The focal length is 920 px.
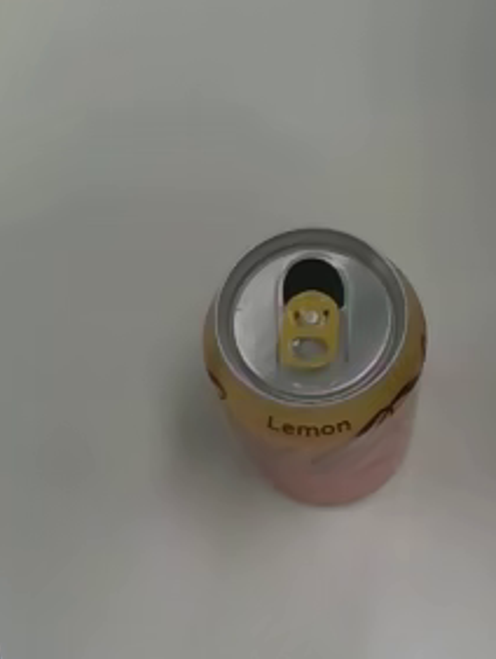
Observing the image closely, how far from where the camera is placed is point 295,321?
260 mm

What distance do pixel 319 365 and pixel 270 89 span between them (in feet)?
0.73

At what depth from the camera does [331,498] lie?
343mm

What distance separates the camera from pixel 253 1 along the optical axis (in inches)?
18.11

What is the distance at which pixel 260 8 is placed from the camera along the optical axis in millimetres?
458

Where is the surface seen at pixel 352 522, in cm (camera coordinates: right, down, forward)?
(4.1, 7.7, 35.9)

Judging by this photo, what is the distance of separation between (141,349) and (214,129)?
0.11 m

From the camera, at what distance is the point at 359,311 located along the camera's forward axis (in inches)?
10.21

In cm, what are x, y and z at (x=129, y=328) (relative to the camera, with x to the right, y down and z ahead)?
(-5.0, 0.0, 40.3)

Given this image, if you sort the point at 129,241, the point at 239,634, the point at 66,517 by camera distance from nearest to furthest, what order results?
1. the point at 239,634
2. the point at 66,517
3. the point at 129,241

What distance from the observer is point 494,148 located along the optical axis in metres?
0.41

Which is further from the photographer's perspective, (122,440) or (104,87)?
(104,87)

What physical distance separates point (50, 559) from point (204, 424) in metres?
0.08

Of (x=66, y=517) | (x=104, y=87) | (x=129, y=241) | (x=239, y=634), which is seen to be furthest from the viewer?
(x=104, y=87)

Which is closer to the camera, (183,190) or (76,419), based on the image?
(76,419)

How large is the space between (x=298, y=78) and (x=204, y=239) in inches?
3.64

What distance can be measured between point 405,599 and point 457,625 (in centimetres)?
2.2

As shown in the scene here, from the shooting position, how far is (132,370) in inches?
15.57

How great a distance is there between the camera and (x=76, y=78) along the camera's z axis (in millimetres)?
455

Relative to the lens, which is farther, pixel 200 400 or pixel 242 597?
pixel 200 400

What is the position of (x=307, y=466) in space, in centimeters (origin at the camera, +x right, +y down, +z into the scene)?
(1.9, 4.4, 28.9)

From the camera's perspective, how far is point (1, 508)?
1.247 feet

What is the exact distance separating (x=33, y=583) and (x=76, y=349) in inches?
3.90
